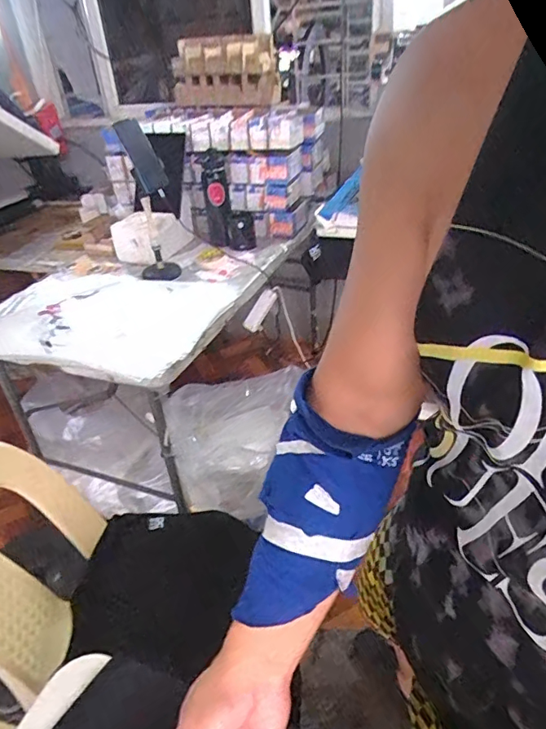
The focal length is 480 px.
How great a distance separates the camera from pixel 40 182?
87.73 inches

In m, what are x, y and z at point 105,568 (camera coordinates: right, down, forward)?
(-0.336, 0.409, 0.973)

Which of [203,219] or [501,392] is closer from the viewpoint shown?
[501,392]

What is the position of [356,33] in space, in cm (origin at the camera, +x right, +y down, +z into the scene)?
(37.0, -146.4, 214.9)

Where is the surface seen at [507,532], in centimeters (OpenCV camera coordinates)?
(14.1, 10.1, 29.1)

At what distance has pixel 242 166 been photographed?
1475 mm

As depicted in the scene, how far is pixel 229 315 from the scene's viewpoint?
3.940 feet

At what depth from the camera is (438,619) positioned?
39.5 cm

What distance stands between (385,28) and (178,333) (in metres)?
1.244

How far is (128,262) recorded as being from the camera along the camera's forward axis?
1.453 metres

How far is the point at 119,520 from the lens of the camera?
1021mm

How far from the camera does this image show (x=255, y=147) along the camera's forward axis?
1434 mm

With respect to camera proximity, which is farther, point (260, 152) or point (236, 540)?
point (260, 152)

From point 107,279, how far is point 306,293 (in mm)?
965

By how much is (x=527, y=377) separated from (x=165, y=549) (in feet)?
3.075

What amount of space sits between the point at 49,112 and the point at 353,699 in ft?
8.073

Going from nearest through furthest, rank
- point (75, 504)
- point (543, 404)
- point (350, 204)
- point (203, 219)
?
point (543, 404) < point (75, 504) < point (350, 204) < point (203, 219)

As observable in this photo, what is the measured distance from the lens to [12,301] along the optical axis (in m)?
1.286

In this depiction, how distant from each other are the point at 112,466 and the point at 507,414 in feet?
5.048

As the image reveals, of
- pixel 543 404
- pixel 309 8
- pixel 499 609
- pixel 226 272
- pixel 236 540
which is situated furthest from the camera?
pixel 309 8

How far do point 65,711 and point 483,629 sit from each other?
396mm

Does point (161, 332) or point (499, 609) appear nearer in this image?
point (499, 609)

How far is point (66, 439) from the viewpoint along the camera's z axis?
4.770ft
